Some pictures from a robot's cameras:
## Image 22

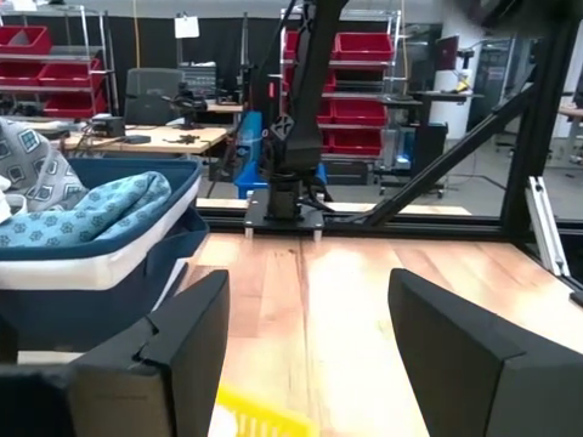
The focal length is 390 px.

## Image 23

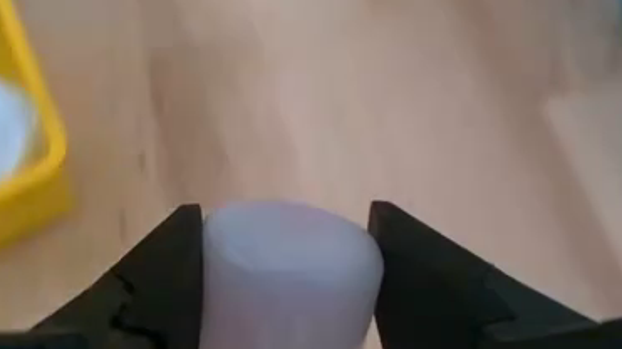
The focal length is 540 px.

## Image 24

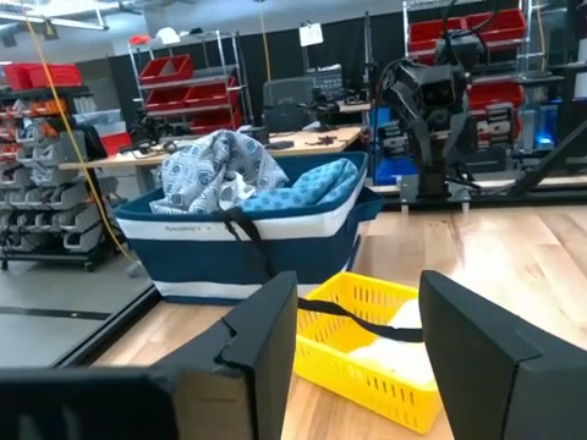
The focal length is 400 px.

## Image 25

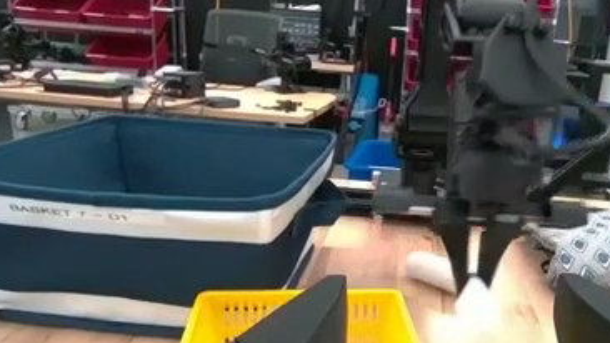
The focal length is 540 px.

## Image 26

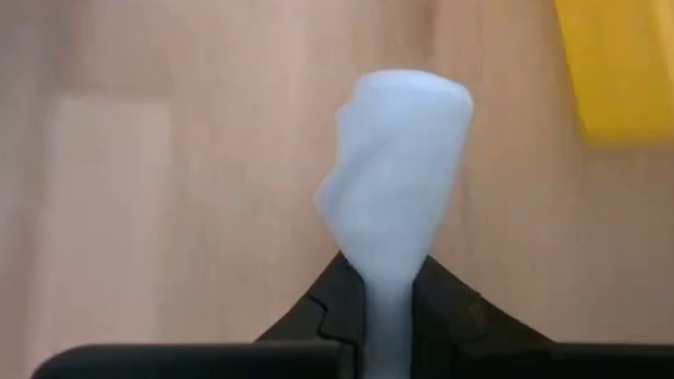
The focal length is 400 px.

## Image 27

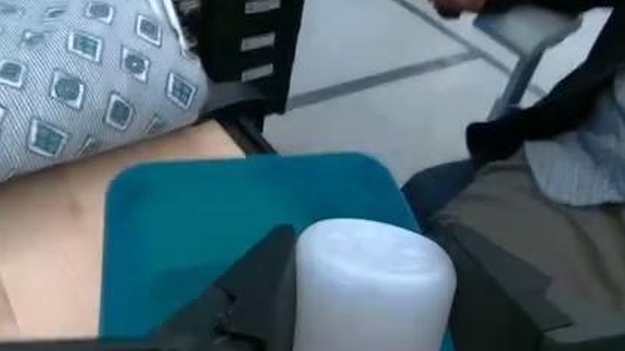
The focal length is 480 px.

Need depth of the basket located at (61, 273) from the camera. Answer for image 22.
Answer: Approximately 0.25 metres.
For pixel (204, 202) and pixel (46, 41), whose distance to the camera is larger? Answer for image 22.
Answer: Pixel (46, 41) is further.
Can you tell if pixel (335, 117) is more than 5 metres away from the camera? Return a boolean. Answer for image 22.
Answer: false
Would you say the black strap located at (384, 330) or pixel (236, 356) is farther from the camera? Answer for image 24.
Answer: I think the black strap located at (384, 330).
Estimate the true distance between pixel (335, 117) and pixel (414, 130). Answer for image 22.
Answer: Somewhere around 0.73 metres.
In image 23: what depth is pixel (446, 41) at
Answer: The depth is 0.22 metres.
